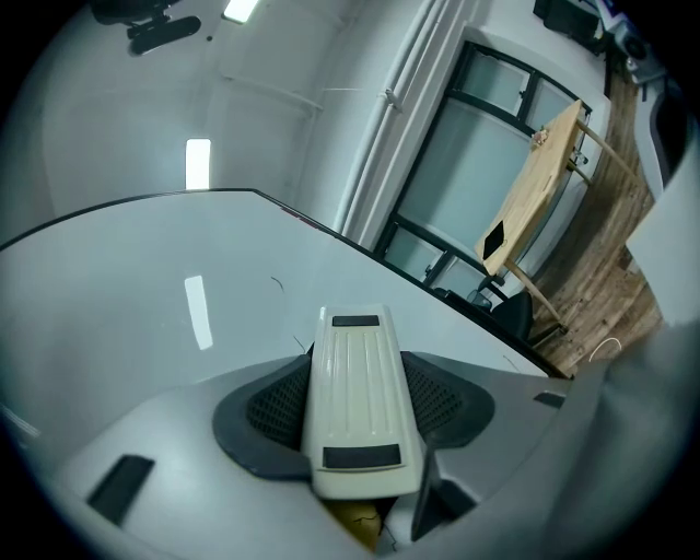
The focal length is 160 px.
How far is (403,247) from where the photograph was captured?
86.76 inches

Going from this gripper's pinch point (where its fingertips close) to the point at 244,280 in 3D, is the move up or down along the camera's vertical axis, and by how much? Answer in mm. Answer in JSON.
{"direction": "up", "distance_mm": 53}

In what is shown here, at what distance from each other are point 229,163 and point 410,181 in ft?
6.784

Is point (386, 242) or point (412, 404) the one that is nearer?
point (412, 404)

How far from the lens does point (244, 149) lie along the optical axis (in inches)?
51.77

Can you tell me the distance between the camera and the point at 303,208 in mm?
2198

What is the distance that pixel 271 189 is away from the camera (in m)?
1.891

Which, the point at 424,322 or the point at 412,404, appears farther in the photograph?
the point at 424,322

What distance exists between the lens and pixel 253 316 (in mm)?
119

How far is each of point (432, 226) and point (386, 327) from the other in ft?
7.091

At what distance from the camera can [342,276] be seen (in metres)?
0.215

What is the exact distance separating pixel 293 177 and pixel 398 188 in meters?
1.425

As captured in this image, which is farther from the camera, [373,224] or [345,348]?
[373,224]

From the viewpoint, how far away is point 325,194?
1.916m

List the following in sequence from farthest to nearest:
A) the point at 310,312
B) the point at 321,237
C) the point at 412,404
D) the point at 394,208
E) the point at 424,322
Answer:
the point at 394,208 → the point at 321,237 → the point at 424,322 → the point at 310,312 → the point at 412,404

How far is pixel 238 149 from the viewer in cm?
126.9

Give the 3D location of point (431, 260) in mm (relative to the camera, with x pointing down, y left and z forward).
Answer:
(-255, -1064, 2079)

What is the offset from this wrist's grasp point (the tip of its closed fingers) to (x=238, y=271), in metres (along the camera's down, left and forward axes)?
(-0.062, 0.123, 0.040)

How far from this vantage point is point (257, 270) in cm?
16.3

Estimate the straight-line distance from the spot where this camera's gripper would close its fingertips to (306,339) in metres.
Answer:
0.046

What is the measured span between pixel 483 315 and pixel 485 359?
0.361 ft

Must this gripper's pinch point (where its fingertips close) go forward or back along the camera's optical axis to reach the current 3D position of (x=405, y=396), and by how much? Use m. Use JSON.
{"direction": "back", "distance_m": 0.041}

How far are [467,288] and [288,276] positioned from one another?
94.21 inches

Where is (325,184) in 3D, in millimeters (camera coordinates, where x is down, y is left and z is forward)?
(-1182, 328, 1860)

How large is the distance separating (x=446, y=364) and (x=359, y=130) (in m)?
2.063

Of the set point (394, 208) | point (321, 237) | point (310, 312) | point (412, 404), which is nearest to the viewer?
point (412, 404)

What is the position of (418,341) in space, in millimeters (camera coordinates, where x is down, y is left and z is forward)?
(66, -71, 163)
